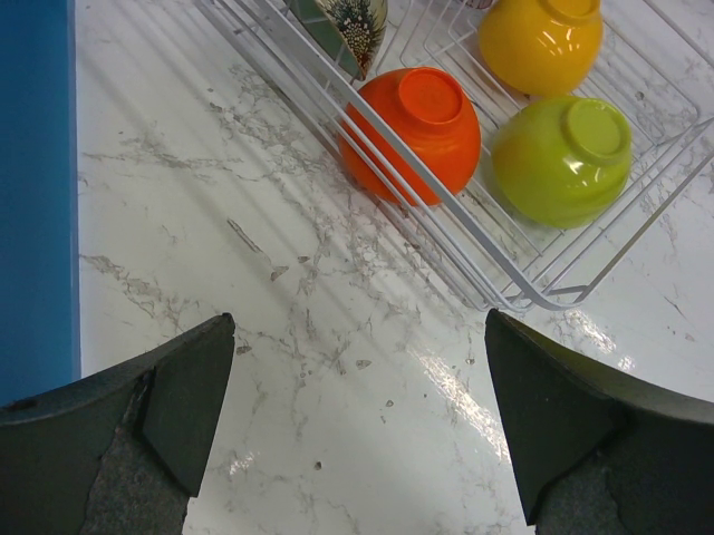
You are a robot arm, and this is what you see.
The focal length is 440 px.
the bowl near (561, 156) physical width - 0.100 m
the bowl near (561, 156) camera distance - 0.323 m
